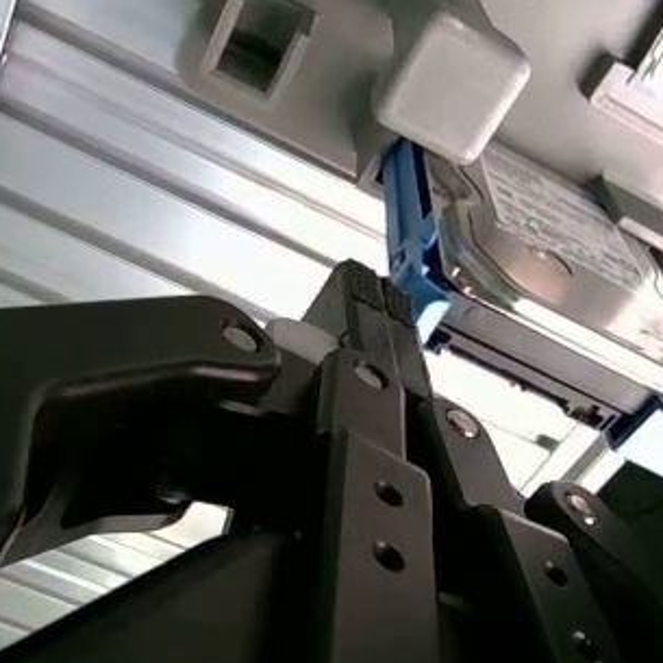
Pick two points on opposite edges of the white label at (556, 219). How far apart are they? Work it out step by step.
True span ~ 6.1 cm
Edge pixels: (487, 178), (642, 271)
Span in pixels = sqrt((642 - 487)**2 + (271 - 178)**2) = 181 px
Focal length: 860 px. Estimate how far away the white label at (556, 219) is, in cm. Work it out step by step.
Depth = focal length * true span / span in pixels = 860 * 6.1 / 181 = 29.0 cm
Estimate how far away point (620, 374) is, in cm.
22.9
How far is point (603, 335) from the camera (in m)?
0.231
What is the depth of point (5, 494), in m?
0.073
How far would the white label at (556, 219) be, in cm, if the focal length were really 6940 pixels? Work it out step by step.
Depth = focal length * true span / span in pixels = 6940 * 6.1 / 181 = 233.9 cm
